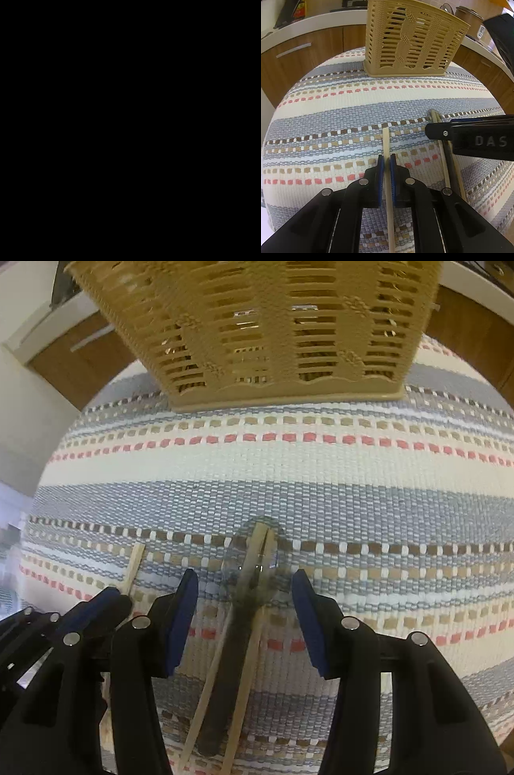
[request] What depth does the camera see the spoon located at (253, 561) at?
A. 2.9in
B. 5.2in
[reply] B.
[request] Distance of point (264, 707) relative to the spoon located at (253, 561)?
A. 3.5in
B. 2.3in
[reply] A.
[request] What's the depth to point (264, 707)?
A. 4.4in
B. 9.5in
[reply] A.
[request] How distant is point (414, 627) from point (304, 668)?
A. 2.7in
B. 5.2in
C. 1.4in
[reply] A.
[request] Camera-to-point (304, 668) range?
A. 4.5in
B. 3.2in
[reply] A.
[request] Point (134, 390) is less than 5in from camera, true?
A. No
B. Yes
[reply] A.
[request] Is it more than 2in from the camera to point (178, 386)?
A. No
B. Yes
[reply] B.
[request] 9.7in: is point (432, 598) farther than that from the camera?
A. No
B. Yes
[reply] A.
